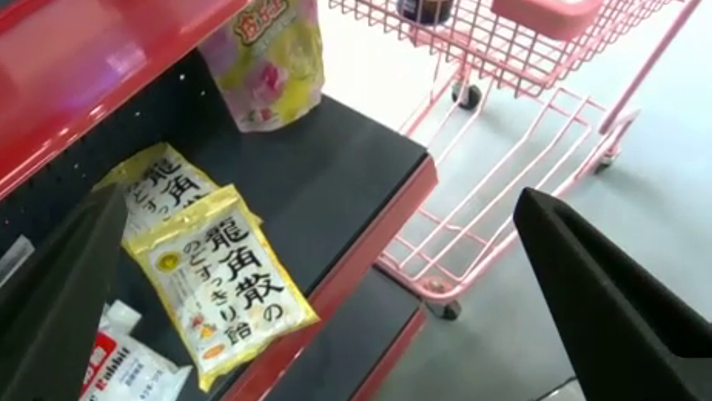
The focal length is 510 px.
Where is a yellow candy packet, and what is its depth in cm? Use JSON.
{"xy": [233, 299], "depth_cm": 51.4}
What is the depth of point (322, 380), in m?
0.882
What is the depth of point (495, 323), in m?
1.044
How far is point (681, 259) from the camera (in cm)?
107.1
